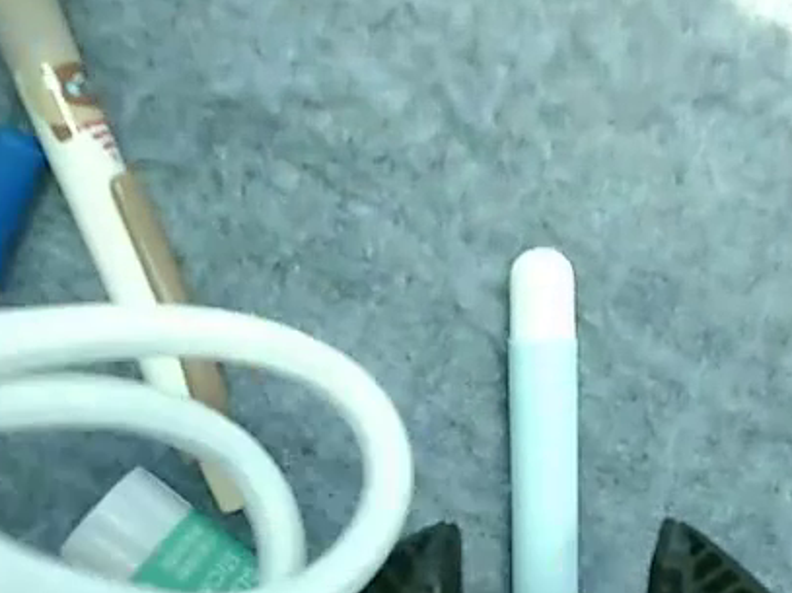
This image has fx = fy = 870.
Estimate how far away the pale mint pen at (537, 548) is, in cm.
15.8
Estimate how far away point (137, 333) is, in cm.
8.7
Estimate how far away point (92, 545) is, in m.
0.149
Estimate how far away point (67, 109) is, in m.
0.140
